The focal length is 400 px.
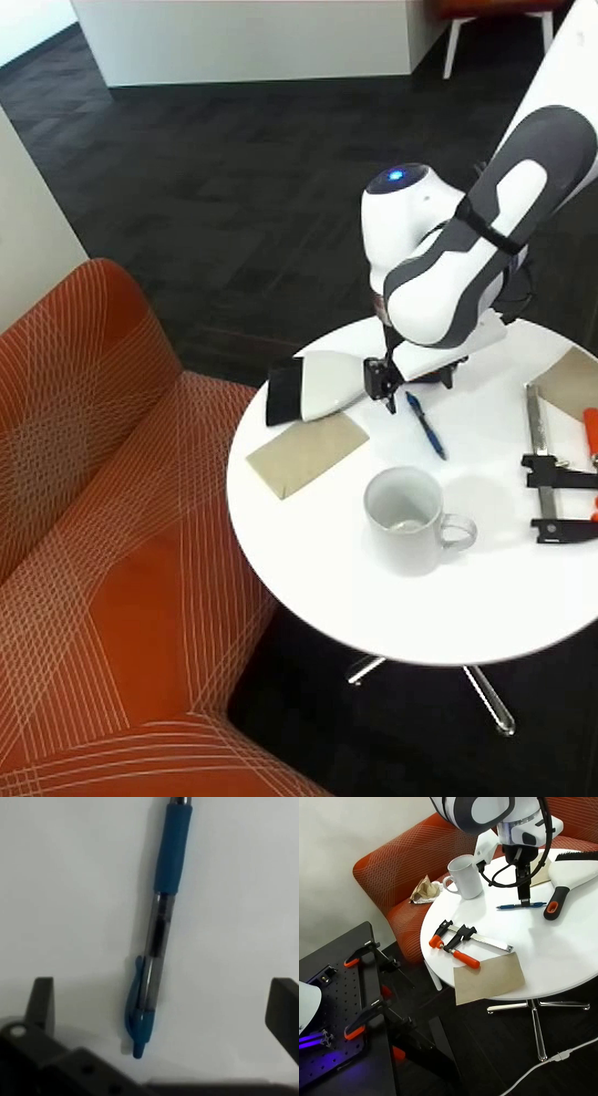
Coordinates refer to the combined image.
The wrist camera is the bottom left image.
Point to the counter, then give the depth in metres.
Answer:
(6, 886), 0.180 metres

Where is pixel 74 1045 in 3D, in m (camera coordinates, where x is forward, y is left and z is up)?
(0.213, 0.041, -0.054)

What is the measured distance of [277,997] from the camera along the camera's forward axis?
6.34 inches

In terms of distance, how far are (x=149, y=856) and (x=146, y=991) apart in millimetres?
66

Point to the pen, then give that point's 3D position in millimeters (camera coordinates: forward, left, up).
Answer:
(162, 913), at (193, -6, 16)

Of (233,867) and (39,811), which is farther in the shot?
(233,867)

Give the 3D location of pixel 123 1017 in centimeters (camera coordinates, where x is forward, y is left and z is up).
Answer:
(21.2, 1.4, -3.8)

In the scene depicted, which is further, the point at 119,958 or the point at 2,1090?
the point at 119,958

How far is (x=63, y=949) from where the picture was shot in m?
0.195

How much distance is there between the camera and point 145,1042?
8.31 inches

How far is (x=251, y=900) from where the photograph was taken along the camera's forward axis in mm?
206

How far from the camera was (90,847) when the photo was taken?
0.599ft

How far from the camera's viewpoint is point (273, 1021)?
164mm

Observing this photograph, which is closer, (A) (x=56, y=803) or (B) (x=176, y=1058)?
(A) (x=56, y=803)

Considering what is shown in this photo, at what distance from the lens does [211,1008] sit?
22.1 cm

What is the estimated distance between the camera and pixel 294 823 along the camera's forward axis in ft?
0.650

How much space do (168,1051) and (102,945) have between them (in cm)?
7.3

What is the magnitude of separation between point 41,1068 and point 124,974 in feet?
0.382
